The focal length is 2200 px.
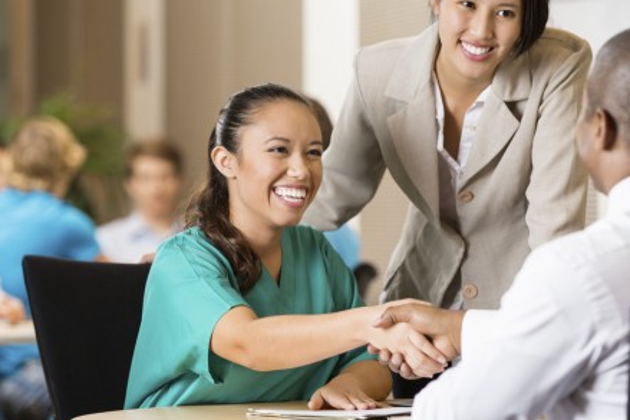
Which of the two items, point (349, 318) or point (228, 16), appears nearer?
point (349, 318)

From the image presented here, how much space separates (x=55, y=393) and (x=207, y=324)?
0.70m

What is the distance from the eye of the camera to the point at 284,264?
156 inches

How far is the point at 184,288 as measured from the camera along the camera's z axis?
12.0 feet

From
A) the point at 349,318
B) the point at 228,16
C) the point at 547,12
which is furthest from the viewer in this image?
the point at 228,16

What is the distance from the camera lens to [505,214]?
448cm

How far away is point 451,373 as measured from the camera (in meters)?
2.72

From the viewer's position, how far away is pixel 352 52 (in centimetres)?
919

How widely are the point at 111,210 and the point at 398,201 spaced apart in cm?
736

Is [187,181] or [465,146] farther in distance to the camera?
[187,181]

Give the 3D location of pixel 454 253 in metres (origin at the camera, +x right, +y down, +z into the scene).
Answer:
(0.29, 0.09, 4.56)

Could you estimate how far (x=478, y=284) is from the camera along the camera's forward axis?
4.54 metres

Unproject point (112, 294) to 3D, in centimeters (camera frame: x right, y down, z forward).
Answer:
(-40, 17, 433)

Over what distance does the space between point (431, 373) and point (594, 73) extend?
0.79 m

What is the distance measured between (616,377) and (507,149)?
1778 mm

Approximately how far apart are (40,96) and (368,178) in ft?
40.1

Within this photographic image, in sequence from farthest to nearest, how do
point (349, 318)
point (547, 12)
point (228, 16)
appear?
1. point (228, 16)
2. point (547, 12)
3. point (349, 318)

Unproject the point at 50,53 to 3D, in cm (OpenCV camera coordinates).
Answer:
(-197, -117, 1640)

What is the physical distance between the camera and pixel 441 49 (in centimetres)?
455

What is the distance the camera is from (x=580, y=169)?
4.15m

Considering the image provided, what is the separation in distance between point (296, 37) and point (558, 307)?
791 centimetres

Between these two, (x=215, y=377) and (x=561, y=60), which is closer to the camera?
(x=215, y=377)

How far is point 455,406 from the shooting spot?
2.68 meters
